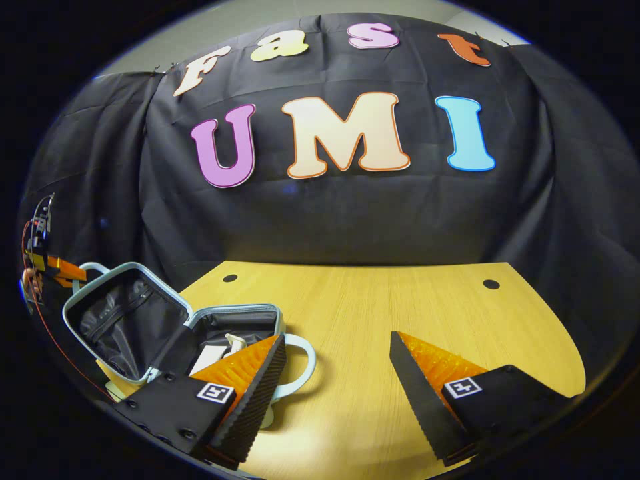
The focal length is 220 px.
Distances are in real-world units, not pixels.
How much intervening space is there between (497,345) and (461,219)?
0.444 meters

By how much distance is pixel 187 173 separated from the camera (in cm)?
69.0

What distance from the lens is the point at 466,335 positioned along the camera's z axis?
0.332 metres

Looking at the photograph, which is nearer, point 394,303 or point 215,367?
point 215,367

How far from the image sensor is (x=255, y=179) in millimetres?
660

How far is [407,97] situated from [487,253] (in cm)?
65.9

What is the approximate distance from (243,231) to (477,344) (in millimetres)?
815

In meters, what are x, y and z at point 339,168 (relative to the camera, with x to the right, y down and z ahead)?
(0.056, -0.244, 0.600)

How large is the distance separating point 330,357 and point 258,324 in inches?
7.15

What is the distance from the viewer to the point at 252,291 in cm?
63.6

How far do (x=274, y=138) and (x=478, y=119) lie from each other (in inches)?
26.61

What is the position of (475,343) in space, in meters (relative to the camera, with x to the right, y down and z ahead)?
(0.319, 0.243, 0.303)

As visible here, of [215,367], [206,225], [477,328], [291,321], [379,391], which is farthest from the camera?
[206,225]

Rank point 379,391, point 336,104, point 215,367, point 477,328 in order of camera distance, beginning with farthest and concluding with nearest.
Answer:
point 336,104, point 477,328, point 379,391, point 215,367

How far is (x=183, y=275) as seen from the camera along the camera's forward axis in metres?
0.867

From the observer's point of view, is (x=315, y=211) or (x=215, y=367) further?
(x=315, y=211)

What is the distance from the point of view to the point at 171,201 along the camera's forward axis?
75.3 centimetres

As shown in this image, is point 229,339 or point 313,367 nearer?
point 313,367

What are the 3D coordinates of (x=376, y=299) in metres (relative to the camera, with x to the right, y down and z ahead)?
(0.148, 0.180, 0.527)

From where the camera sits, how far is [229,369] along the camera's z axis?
0.298 ft

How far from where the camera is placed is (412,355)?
9.9cm

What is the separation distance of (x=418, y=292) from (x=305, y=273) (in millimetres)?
377

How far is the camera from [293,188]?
25.69 inches
